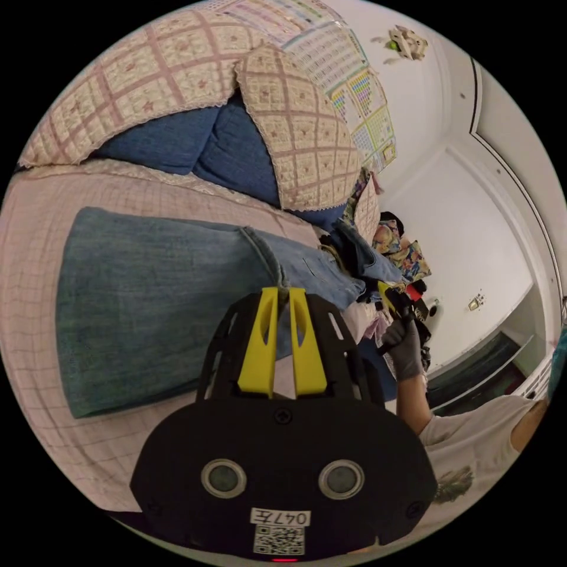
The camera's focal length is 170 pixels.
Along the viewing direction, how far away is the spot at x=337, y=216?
~130.8 cm
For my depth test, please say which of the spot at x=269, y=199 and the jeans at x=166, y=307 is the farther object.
the spot at x=269, y=199
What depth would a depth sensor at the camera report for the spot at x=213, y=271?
~31.3 cm
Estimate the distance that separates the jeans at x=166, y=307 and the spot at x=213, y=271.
~12.2 cm
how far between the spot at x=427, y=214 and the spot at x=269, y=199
~311.4 cm
